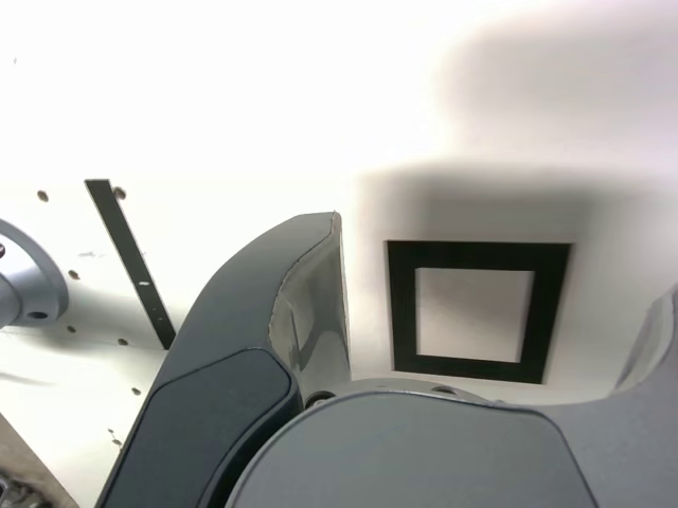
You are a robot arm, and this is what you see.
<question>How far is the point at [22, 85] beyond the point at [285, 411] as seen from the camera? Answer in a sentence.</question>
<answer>The distance from the camera to the point at [22, 85] minus the distance to the point at [285, 411] comes out to 0.170 m.</answer>
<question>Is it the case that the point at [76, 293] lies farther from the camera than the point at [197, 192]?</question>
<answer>Yes.</answer>
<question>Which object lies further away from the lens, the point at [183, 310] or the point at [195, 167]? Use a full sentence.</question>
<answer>Between the point at [183, 310] and the point at [195, 167], the more distant from the lens is the point at [183, 310].</answer>
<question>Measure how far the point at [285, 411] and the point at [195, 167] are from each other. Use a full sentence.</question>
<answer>In the real scene, the point at [285, 411] and the point at [195, 167] are separated by 0.202 m, point to point.</answer>
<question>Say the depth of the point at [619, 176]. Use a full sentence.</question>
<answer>The point at [619, 176] lies at roughly 0.188 m from the camera.</answer>
